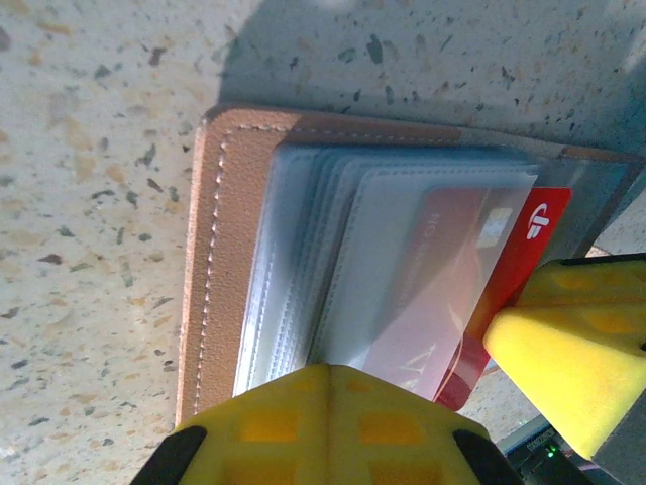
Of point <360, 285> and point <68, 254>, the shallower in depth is point <68, 254>.
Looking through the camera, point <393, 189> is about 7.3 centimeters away.
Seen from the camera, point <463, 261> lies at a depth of 9.7 centimeters.
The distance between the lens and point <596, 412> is 9.9 centimeters.
